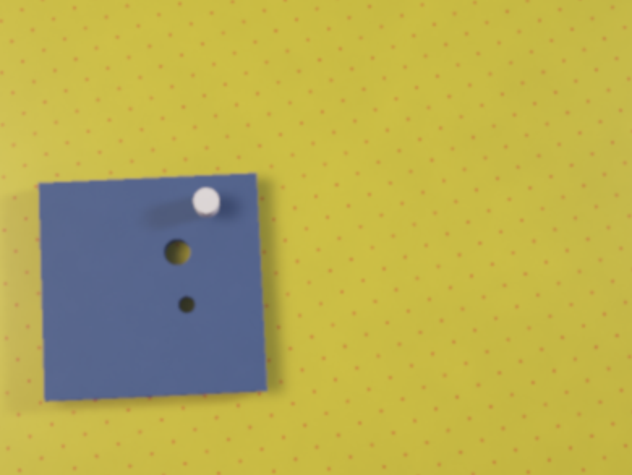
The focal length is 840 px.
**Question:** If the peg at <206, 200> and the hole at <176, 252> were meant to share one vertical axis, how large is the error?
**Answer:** 2.5 cm.

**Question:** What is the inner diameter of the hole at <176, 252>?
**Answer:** 1.2 cm.

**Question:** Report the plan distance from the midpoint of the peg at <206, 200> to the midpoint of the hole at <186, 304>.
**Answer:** 4.5 cm.

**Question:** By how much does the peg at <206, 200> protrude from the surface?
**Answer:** 1.2 cm.

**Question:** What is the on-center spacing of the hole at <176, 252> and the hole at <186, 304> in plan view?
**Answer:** 2.4 cm.

